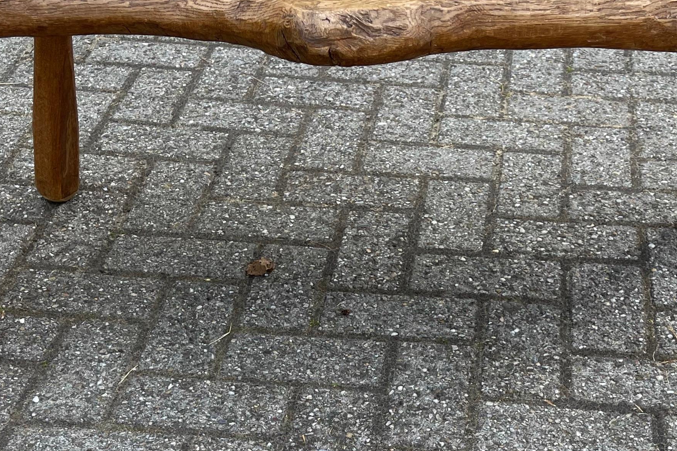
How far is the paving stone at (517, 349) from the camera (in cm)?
277.5
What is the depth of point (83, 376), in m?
2.703
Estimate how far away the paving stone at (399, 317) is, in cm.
289.6
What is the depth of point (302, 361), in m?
2.758
